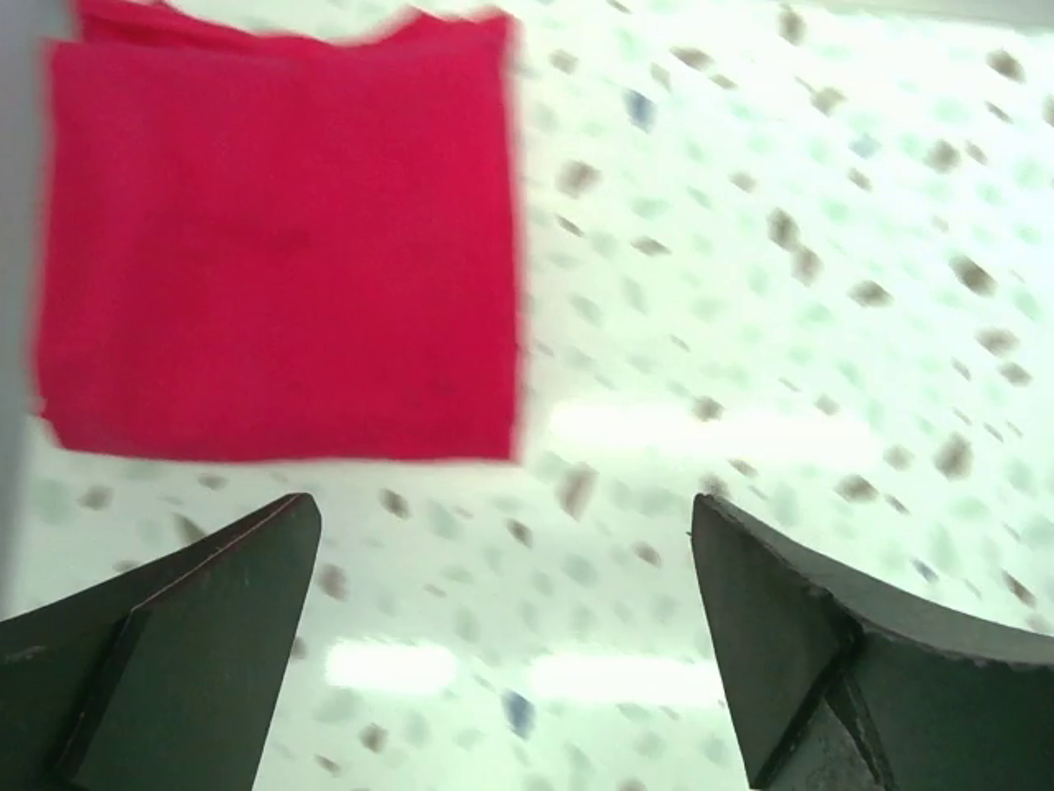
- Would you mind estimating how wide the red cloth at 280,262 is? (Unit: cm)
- 23.3 centimetres
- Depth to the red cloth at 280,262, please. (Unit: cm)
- 31.7 centimetres
